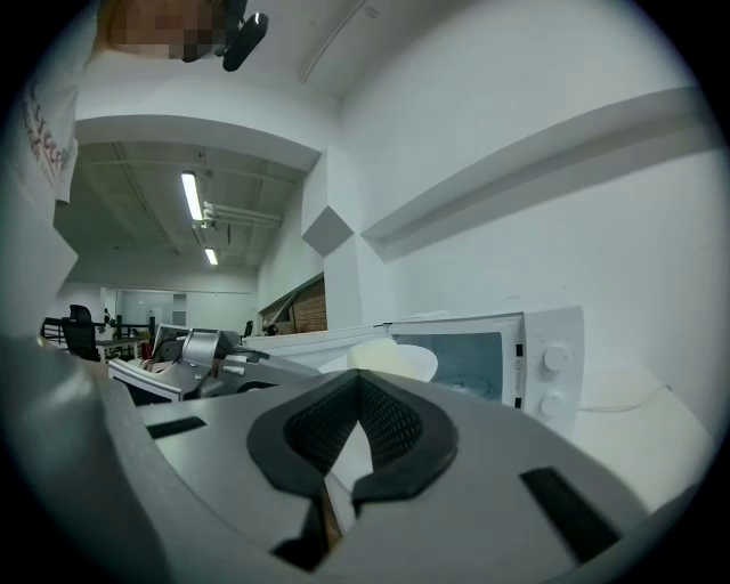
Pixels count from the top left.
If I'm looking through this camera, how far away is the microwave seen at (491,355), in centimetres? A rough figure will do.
Depth: 46cm.
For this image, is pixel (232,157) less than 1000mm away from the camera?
nope
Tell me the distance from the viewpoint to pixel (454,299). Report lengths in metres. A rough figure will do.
Maybe 0.66m.
